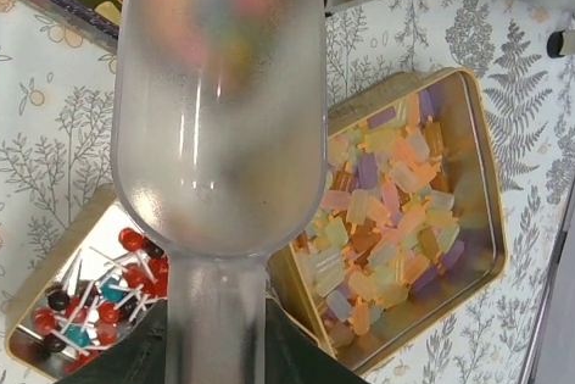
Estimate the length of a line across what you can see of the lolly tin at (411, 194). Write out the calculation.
Actual size ~ 19.9 cm
Edges: (278, 292), (489, 139)
Apparent size = sqrt((489 - 278)**2 + (292 - 139)**2) = 261 px
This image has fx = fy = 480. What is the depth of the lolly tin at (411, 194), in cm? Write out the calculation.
Distance from the camera = focal length * actual size / apparent size = 480 * 19.9 / 261 = 36.6 cm
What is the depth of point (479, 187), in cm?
39.0
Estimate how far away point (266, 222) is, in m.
0.114
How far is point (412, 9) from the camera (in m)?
0.371
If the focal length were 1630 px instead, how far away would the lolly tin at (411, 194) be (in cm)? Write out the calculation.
Distance from the camera = focal length * actual size / apparent size = 1630 * 19.9 / 261 = 124.3 cm
